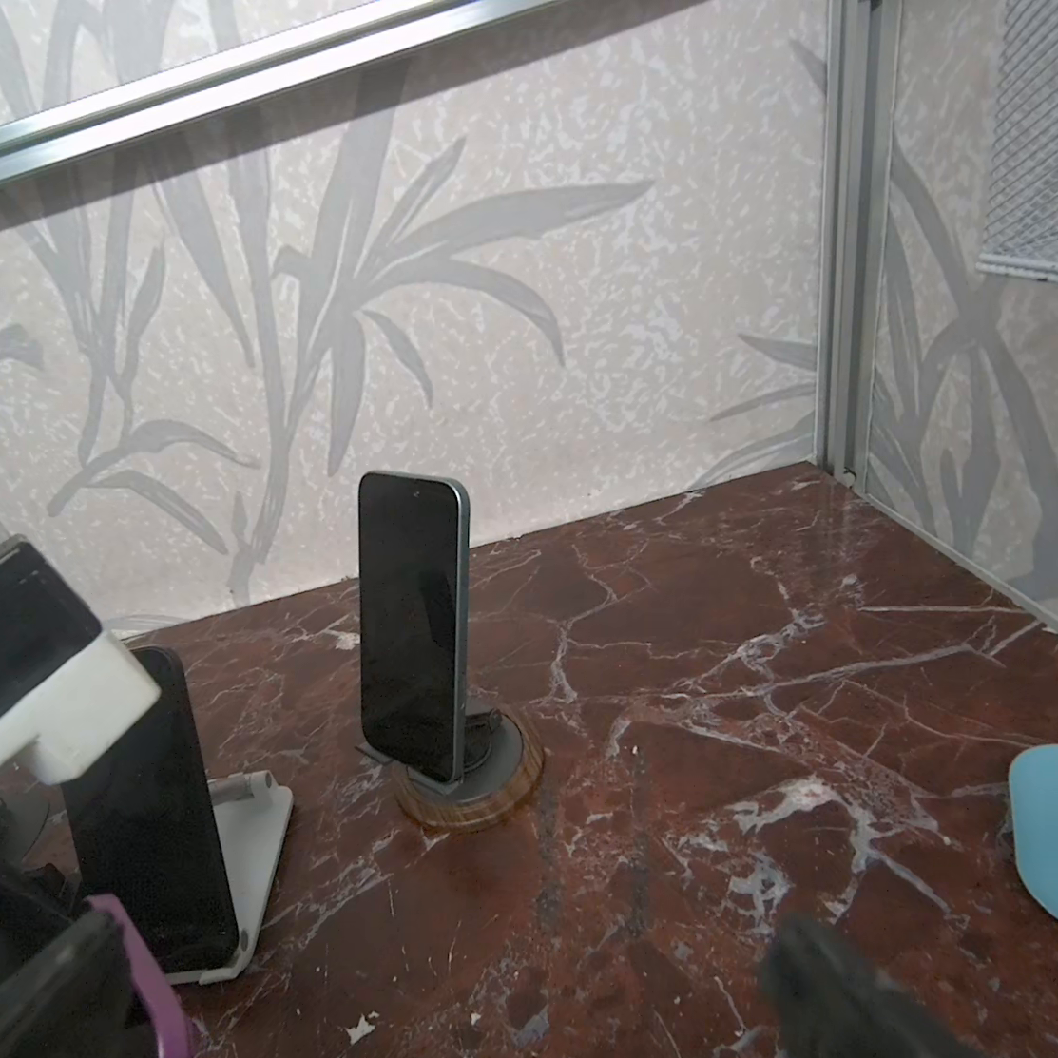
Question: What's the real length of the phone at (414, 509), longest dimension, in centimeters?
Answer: About 14.6 centimeters

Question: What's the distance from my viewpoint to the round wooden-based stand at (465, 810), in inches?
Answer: About 14.1 inches

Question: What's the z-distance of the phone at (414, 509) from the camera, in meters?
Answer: About 0.312 meters

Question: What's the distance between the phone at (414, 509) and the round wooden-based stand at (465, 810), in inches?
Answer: About 6.3 inches

